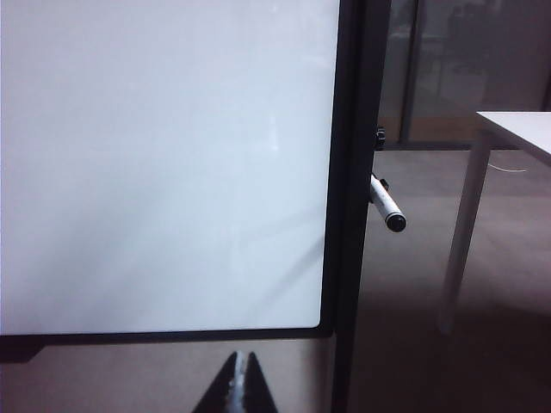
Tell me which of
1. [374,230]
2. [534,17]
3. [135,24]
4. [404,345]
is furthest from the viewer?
[534,17]

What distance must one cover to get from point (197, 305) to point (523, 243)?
190.2cm

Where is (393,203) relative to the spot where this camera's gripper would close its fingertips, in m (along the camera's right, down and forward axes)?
(0.109, -0.039, 0.252)

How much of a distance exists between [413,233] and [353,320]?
5.359ft

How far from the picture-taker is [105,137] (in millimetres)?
351

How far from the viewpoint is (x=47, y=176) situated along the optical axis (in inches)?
14.37

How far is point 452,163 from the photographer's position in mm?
2891

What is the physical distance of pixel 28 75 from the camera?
327 mm

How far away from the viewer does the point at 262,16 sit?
314mm

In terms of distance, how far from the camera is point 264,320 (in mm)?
447

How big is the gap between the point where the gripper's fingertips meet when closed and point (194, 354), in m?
1.195

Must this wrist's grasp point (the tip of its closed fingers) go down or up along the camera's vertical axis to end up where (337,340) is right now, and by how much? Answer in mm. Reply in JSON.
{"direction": "down", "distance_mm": 118}

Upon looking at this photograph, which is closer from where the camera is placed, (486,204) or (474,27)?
(486,204)

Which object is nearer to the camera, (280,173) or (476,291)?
(280,173)

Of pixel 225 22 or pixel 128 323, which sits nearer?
pixel 225 22

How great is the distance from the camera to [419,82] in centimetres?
292.8

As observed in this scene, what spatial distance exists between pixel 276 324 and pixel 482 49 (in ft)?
9.934

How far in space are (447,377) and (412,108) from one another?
7.461 feet

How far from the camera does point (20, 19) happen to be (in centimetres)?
30.9

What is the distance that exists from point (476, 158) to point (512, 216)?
4.184 ft

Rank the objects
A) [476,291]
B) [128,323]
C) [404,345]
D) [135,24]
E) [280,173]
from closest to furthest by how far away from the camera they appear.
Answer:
[135,24]
[280,173]
[128,323]
[404,345]
[476,291]

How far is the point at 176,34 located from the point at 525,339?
1470 mm

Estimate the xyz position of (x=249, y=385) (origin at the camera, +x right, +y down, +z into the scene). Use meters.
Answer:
(-0.006, 0.037, 0.080)

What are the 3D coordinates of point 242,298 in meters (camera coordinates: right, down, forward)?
(-0.042, 0.103, 0.433)

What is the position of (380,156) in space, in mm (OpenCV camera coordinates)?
(786, -385, 3064)

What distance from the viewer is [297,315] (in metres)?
0.446

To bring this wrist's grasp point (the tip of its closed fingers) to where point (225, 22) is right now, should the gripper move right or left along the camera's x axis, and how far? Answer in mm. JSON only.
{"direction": "left", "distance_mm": 35}
